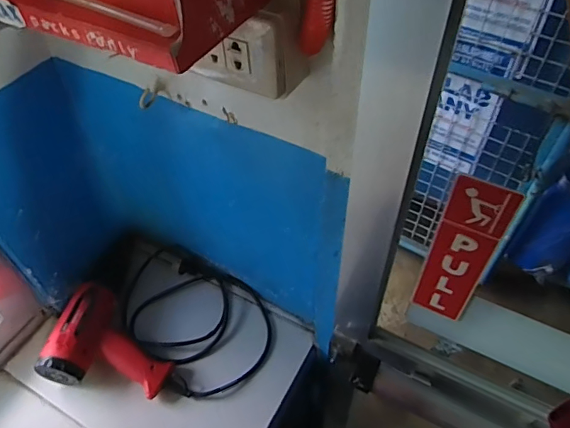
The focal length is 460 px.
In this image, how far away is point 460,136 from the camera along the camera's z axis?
4.516 ft

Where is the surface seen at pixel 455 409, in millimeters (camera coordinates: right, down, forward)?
(190, 218, 513)

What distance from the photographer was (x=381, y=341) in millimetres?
581

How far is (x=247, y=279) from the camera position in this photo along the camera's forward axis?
80.1 cm

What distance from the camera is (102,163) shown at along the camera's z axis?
2.335 ft

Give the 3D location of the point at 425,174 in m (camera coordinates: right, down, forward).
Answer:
(0.462, -0.131, 1.511)

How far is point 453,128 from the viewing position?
1.363 meters

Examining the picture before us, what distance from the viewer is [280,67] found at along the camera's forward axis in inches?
14.40

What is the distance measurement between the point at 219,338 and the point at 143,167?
0.301 metres

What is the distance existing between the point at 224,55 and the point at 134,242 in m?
0.544

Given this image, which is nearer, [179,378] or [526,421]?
[526,421]

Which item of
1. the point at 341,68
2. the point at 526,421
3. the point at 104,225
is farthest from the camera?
the point at 104,225

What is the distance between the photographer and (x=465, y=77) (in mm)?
1252

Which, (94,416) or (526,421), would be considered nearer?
(526,421)

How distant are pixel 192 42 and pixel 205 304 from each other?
1.903 feet

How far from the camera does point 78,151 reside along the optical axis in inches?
27.10

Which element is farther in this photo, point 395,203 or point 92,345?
point 92,345

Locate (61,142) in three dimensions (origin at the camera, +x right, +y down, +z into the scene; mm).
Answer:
(-321, -103, 663)

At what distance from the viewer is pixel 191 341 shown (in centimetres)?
75.0

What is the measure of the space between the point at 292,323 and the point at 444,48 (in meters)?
0.582

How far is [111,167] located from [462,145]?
3.503 ft

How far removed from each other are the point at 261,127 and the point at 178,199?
276mm

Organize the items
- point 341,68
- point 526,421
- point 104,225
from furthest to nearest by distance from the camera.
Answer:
point 104,225 > point 526,421 > point 341,68
